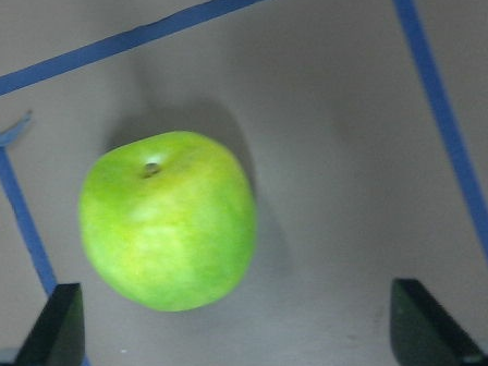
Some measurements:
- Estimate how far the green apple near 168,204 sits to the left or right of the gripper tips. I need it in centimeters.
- Approximately 2.4 centimeters left.
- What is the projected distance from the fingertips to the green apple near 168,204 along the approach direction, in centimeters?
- The green apple near 168,204: 5.6 centimeters.
